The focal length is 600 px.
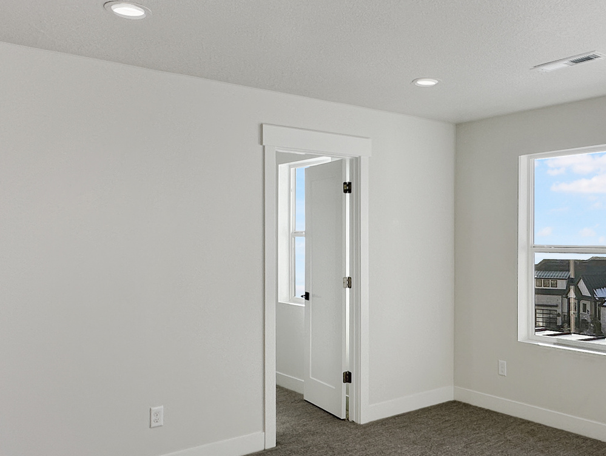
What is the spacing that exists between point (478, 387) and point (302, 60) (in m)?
3.05

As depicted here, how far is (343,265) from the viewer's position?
15.6 ft

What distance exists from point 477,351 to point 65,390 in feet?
9.99

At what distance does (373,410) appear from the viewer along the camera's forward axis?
4.60m

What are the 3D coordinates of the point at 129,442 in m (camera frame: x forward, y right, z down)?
(3.70, -0.97, 1.26)

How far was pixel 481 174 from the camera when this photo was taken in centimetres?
488

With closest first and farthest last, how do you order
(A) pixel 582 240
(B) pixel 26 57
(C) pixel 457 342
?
(B) pixel 26 57
(A) pixel 582 240
(C) pixel 457 342

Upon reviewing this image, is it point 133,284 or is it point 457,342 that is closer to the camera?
point 133,284

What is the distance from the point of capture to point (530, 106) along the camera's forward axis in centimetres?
436

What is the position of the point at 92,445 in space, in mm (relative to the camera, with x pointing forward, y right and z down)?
(3598, -1132, 1220)

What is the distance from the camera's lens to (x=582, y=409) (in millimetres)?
3998

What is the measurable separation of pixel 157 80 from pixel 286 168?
239cm

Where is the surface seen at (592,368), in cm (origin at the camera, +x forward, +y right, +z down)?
(394, 206, 100)

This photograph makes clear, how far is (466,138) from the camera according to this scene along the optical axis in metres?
5.04

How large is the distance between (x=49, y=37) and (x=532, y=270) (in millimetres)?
3524

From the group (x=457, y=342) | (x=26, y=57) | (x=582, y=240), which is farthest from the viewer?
(x=457, y=342)

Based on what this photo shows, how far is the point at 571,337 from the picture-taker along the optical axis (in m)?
4.24

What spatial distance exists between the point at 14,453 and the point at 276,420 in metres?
1.86

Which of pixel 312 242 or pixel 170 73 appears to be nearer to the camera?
pixel 170 73

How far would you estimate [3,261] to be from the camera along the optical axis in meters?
3.41

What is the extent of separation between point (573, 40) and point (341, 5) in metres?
1.20

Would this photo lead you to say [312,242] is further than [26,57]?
Yes

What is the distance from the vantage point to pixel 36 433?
3.45 meters
